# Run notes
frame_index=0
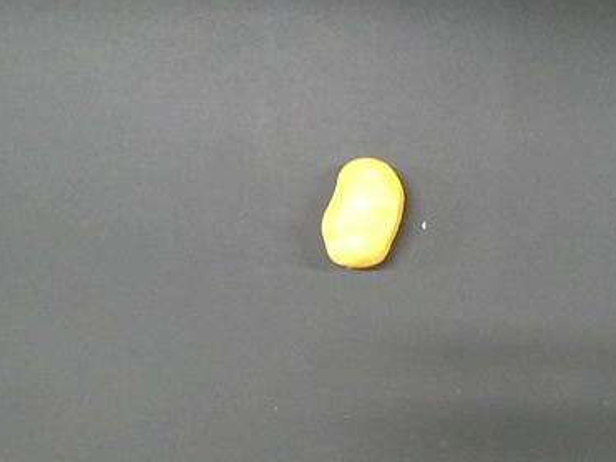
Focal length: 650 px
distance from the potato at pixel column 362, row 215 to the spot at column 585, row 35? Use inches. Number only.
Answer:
9.8
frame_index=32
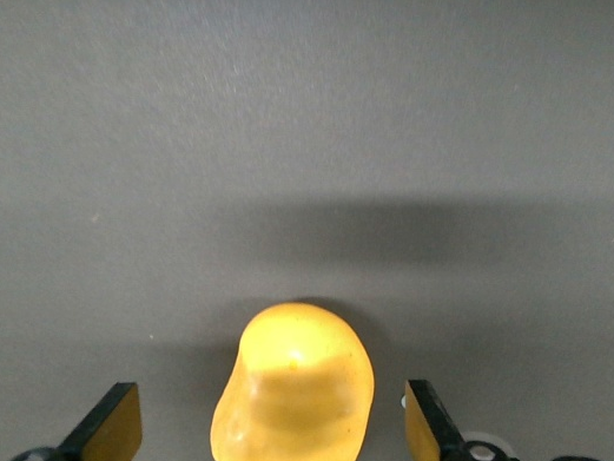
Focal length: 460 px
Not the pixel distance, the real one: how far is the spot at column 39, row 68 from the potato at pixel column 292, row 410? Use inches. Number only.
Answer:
7.1
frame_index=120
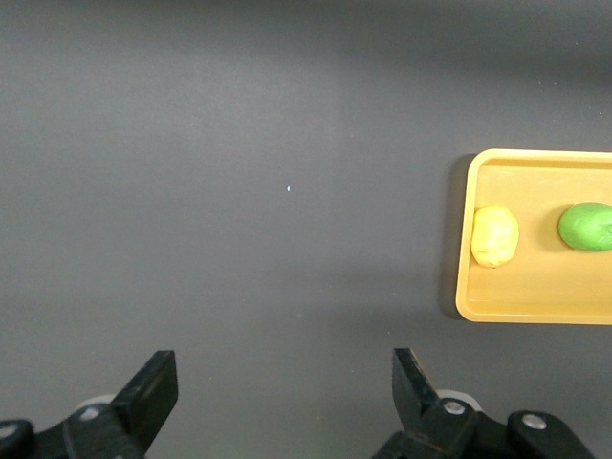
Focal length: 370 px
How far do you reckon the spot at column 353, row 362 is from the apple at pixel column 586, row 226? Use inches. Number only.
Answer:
15.7
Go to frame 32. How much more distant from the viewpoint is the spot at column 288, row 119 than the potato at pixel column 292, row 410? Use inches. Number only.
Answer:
1.1
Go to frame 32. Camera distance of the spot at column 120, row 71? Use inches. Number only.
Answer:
7.8
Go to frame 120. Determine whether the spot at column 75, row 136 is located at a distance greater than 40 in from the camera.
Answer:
No.
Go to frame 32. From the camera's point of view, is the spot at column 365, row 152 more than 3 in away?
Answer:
Yes.
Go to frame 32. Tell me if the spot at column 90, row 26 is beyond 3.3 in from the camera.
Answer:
Yes.
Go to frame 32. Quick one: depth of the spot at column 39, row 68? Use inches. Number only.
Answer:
7.8
